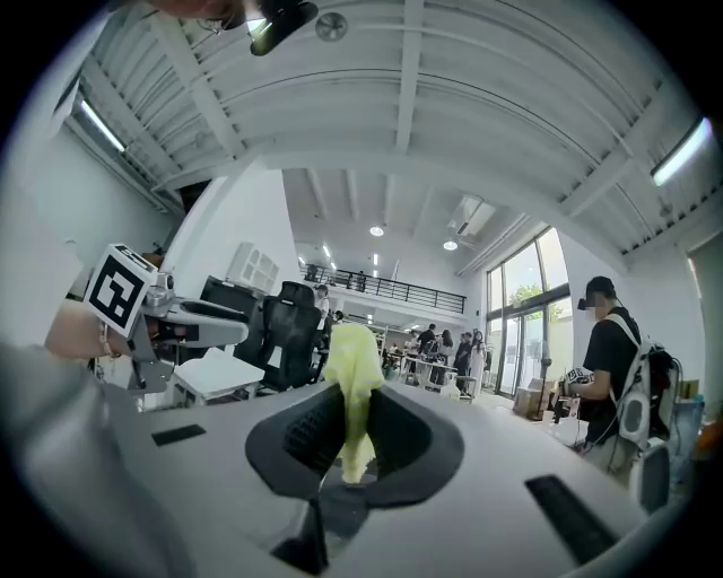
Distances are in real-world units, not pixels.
Please determine how far apart the spot at (298, 384) and the spot at (441, 189) are. Answer in a sentence.
The distance is about 593 centimeters.
The spot at (446, 301): more than 400 centimeters from the lens or not?
Yes
Who's farther from the camera here, the spot at (447, 338) or the spot at (298, 384)? Tell me briefly.
the spot at (447, 338)
The spot at (297, 335) nearer to the lens than the spot at (442, 315)?
Yes
Where along the depth axis is the spot at (375, 317), counting from the camera? Tell me briefly.
Close to 714 centimeters.
For this image, determine the depth of the spot at (441, 189). Tell me briefly.
Depth: 447 centimeters.
